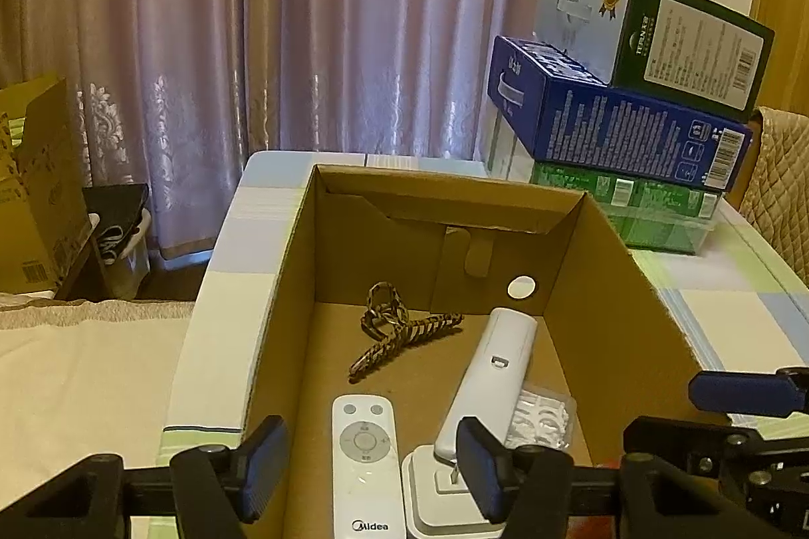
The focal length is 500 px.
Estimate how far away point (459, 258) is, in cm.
39.3
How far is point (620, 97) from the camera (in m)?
0.42
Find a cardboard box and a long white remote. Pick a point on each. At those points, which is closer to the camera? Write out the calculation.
Cardboard box: pixel (645, 34), depth ~ 38.2 cm
Long white remote: pixel (369, 500), depth ~ 27.5 cm
Compare the depths: 27.5 < 38.2
Closer: long white remote
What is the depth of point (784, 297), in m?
0.51
